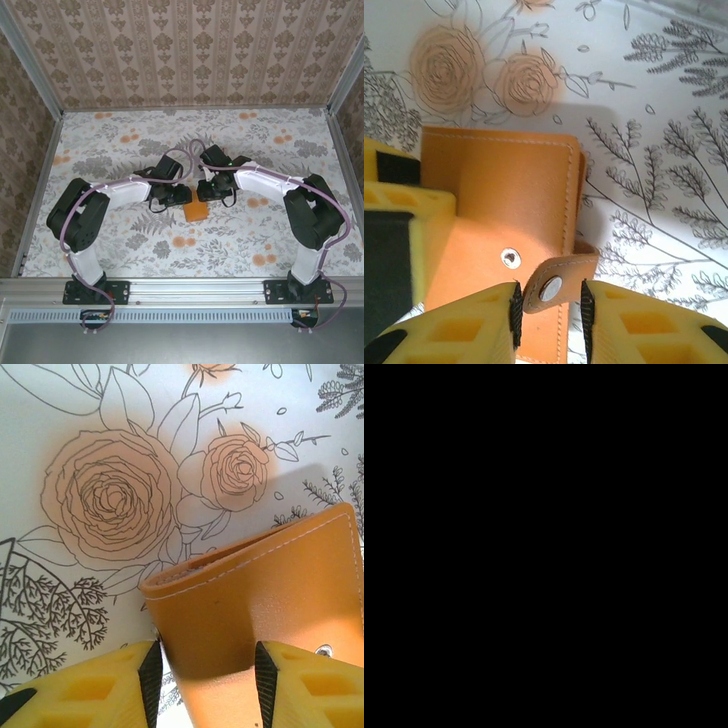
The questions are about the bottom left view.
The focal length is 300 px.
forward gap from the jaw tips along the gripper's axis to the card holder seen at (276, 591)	0.9 centimetres
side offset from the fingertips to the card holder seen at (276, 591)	Right: 2.2 centimetres
